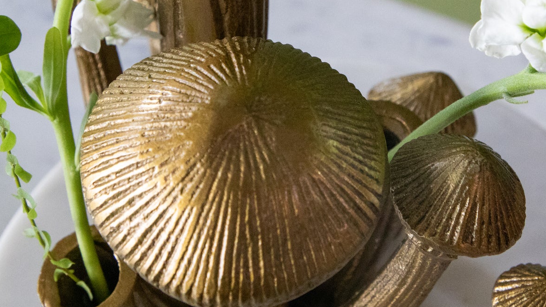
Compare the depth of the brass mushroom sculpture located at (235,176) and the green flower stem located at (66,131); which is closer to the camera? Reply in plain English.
The nearer one is the brass mushroom sculpture.
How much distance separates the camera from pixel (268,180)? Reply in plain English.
That's 29.7 centimeters.
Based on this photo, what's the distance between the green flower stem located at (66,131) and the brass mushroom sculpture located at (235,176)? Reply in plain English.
About 7.4 centimeters apart.
